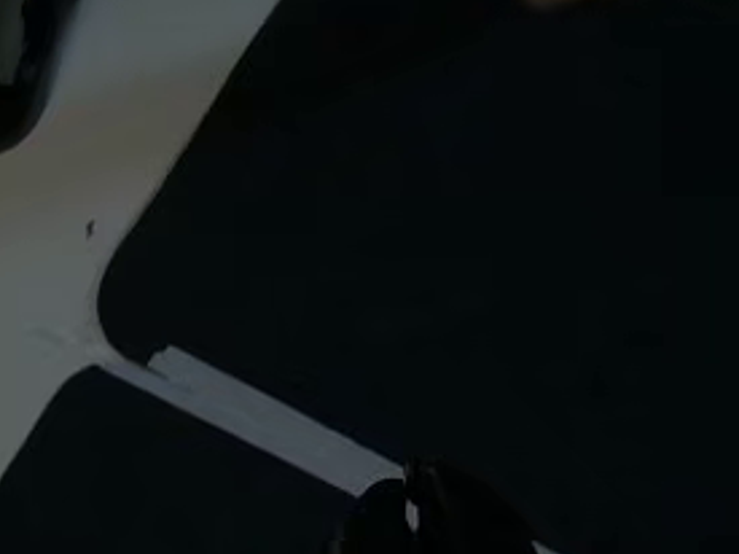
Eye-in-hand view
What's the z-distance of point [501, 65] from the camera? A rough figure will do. Approximately 25 in
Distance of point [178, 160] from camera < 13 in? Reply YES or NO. NO
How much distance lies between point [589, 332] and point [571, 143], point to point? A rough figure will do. Approximately 5 in
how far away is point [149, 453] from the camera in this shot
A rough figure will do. Approximately 26 in
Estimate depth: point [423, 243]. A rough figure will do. Approximately 26 in
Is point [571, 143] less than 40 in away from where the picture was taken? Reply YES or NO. YES
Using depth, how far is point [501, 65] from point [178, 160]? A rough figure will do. Approximately 7 in
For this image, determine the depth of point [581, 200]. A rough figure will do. Approximately 26 in
